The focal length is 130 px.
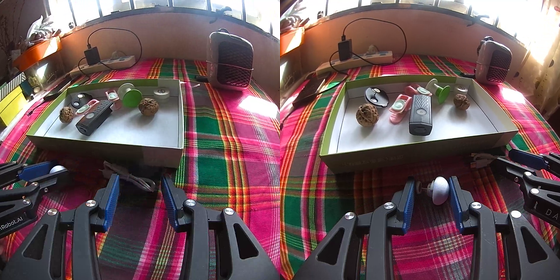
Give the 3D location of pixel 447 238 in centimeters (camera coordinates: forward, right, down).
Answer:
(9.5, 2.3, 9.0)

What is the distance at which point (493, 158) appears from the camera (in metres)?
0.142

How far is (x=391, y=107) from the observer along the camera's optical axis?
0.167 metres

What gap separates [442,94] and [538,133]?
24.9 centimetres

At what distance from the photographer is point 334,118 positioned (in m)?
0.141

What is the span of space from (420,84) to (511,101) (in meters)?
0.255

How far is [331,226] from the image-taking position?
0.287 feet

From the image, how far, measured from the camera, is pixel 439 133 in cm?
17.5

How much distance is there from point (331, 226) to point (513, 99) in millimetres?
472

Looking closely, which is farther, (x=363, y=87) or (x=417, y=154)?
(x=363, y=87)

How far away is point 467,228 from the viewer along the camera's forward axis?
6.0 cm

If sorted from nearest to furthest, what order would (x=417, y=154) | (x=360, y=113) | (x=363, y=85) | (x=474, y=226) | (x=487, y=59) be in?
1. (x=474, y=226)
2. (x=417, y=154)
3. (x=360, y=113)
4. (x=363, y=85)
5. (x=487, y=59)

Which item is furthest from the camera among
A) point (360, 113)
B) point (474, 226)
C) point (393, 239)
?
point (360, 113)

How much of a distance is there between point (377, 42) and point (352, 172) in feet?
1.569

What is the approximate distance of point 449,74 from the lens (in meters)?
0.333

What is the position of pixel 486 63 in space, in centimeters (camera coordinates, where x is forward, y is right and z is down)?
(27.0, 16.6, -20.1)

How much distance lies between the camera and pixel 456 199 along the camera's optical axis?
8.3 centimetres

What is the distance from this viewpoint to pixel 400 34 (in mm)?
375

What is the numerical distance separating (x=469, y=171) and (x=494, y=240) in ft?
0.338

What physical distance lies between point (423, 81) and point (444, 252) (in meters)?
0.247

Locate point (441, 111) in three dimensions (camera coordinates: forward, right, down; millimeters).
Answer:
(206, 34, -45)

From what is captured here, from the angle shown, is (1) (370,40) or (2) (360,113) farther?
(1) (370,40)

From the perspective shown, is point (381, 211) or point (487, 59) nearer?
point (381, 211)
